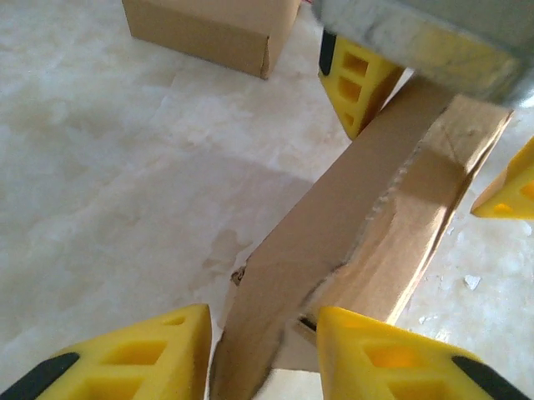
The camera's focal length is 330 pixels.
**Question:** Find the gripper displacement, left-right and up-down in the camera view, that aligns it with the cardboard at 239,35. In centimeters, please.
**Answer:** Move the gripper 2 centimeters left and 8 centimeters up.

